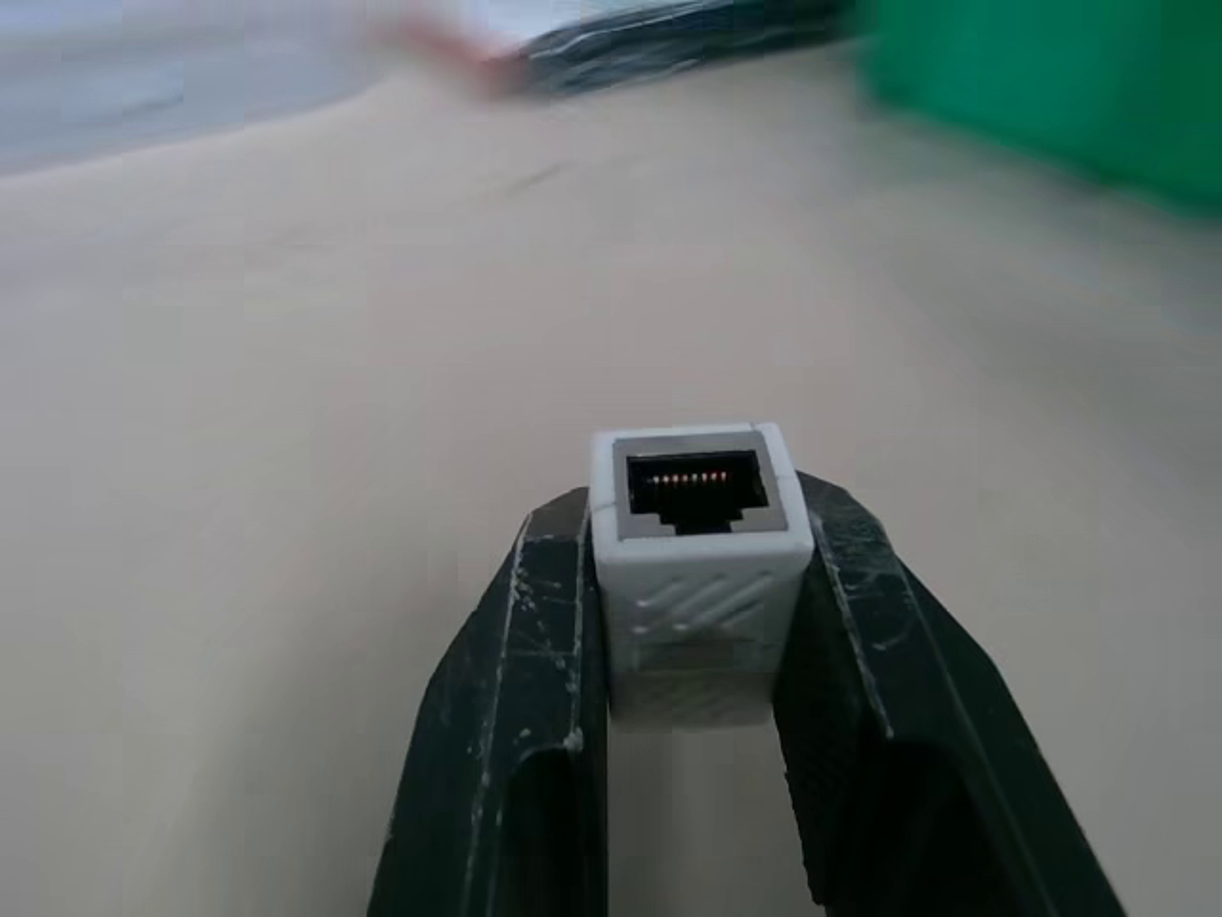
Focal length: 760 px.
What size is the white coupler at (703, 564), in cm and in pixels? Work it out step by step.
Actual size ≈ 3.2 cm
Edge pixels: (695, 426), (713, 724)
Size in the image = √((713 − 695)² + (724 − 426)²) = 299 px
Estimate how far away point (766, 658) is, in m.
0.076
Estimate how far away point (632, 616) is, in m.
0.073
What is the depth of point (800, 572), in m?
0.070
